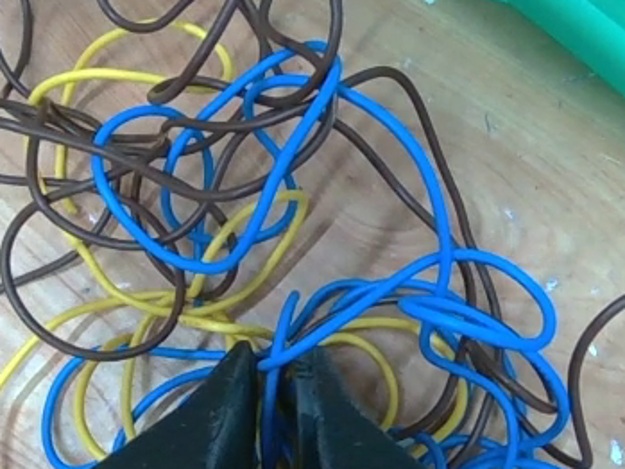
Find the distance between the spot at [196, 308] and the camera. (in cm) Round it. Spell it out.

sixteen centimetres

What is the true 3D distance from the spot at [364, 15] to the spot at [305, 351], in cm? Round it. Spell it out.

eight centimetres

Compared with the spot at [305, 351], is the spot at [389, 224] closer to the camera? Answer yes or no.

no

